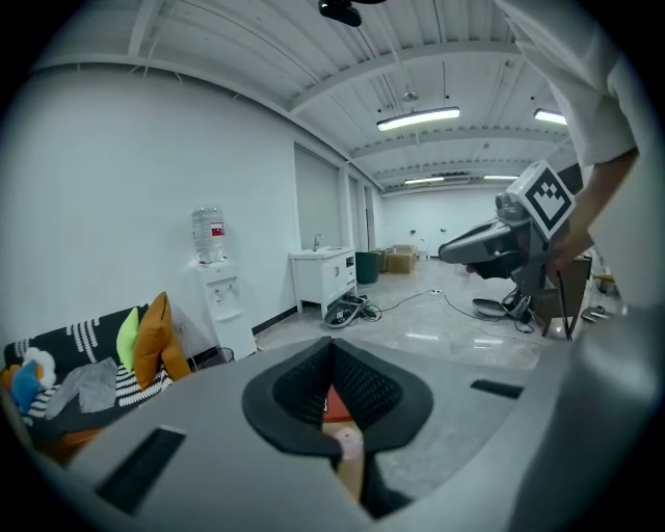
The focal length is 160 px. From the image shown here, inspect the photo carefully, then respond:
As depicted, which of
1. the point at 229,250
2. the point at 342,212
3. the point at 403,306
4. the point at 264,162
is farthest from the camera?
the point at 342,212

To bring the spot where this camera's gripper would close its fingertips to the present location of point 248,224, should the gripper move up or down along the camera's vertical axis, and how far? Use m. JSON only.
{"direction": "up", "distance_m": 0.440}

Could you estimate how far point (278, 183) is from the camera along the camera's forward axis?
5.617ft

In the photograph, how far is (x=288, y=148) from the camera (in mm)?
1817

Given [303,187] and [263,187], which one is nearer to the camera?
[263,187]

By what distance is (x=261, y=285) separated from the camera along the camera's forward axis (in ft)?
4.91

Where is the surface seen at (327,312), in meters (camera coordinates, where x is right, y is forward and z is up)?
(-0.060, 1.784, -0.553)

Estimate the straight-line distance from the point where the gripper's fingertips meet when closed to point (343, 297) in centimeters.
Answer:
199.0

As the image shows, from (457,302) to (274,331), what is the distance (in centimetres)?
240.3

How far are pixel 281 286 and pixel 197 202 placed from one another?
1.16 metres

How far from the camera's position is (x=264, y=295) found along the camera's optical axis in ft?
5.00

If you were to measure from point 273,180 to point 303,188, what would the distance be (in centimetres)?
64.8

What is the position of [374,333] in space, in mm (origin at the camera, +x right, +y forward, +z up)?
(419, 1480, -688)

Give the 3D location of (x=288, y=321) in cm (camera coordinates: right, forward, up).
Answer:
(-52.9, 176.2, -67.3)

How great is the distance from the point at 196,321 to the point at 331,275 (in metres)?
1.38

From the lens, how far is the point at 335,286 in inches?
73.63

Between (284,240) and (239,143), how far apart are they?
116.1cm

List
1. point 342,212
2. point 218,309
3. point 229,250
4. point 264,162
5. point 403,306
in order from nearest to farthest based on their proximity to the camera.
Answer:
point 218,309, point 229,250, point 264,162, point 403,306, point 342,212

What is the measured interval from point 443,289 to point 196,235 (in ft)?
10.77

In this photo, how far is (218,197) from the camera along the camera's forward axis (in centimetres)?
110.1

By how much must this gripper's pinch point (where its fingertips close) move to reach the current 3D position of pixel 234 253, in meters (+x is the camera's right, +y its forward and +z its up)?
(-0.879, 1.141, 0.159)

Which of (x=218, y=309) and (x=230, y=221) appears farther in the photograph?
(x=230, y=221)

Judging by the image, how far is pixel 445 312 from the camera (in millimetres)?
1671

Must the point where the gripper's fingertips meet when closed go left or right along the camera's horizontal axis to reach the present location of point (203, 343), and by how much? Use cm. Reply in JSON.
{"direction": "left", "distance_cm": 100.6}

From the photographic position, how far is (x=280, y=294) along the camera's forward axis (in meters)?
1.71

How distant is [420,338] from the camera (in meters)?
1.30

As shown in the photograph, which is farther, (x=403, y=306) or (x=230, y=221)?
(x=403, y=306)
